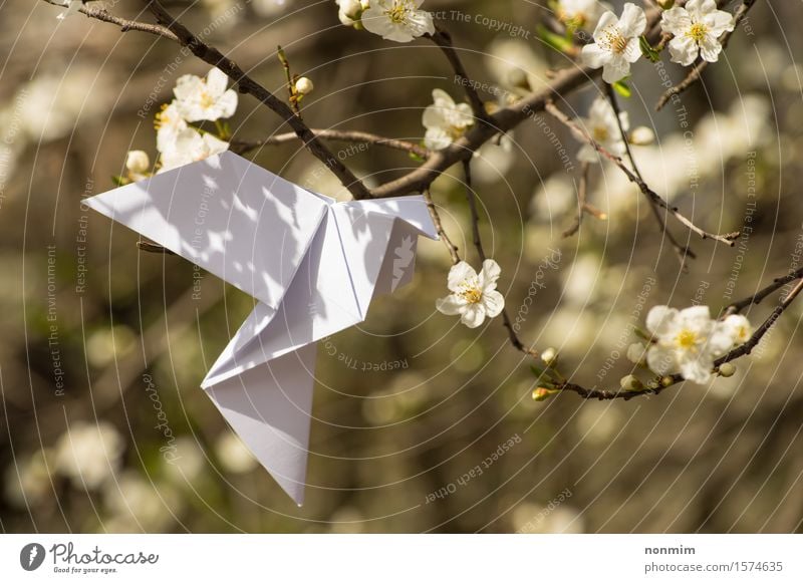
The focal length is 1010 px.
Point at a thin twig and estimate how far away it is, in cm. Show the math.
Position in the image: (335, 137)
Opposite edges: (235, 139), (428, 150)
Size in the image = √((428 - 235)² + (150 - 139)²) = 193 px
Real size ≈ 6.9 cm
Distance from the camera = focal length · real size / size in the image = 1010 · 6.9 / 193 = 36.1 cm
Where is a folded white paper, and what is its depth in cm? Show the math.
Position in the image: (284, 278)
Opposite edges: (233, 155), (302, 501)
Size in the image = √((302 - 233)² + (501 - 155)²) = 353 px
Real size ≈ 12.1 cm
Distance from the camera = focal length · real size / size in the image = 1010 · 12.1 / 353 = 34.6 cm
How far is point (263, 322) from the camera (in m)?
0.349
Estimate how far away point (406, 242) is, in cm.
33.8
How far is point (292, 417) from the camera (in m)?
0.363
